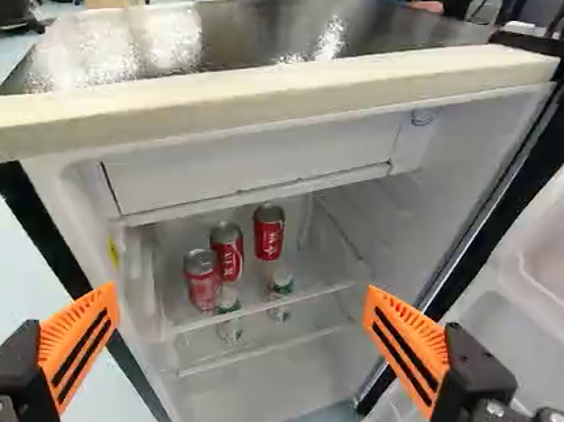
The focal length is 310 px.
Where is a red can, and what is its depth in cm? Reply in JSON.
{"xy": [225, 237], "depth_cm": 52.6}
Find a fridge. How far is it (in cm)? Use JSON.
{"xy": [440, 171], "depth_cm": 39.2}
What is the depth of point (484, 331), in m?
0.347
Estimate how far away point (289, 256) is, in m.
0.831
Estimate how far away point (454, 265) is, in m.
0.418
